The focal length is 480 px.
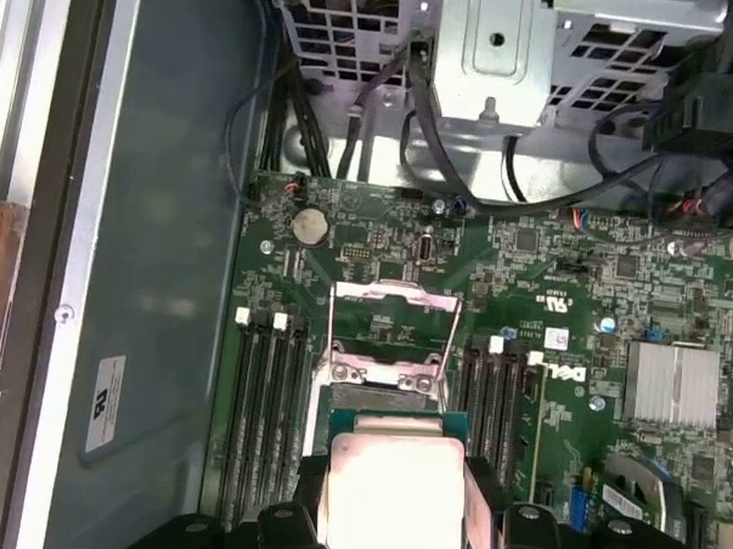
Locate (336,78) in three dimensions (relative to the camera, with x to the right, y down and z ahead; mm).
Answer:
(-18, -117, 288)

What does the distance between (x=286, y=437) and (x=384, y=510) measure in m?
0.13

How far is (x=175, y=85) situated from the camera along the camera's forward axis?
16.9 centimetres

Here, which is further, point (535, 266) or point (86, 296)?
point (535, 266)

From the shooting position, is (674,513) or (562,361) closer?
(674,513)

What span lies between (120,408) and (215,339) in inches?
3.73

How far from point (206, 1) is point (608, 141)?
237 millimetres

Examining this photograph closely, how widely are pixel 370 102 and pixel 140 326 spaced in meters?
0.19

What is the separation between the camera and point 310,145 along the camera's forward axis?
291 mm

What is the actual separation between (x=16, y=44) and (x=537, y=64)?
326 mm

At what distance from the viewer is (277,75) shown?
0.27 meters

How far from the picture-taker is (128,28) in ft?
0.43

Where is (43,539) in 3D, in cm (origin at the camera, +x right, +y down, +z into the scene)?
(-8.1, 6.7, 12.0)

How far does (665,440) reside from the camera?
262mm

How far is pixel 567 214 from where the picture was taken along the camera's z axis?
275 mm

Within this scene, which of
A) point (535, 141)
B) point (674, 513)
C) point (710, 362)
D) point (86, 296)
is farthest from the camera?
point (535, 141)

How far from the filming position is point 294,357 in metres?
0.27

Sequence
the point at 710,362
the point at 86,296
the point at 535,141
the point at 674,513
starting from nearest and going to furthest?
the point at 86,296
the point at 674,513
the point at 710,362
the point at 535,141

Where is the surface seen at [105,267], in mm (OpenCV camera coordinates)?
(-79, -2, 146)

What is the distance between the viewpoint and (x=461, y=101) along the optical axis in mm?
197

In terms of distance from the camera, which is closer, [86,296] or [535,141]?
[86,296]

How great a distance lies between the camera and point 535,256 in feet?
0.90

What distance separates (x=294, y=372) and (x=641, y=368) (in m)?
0.19
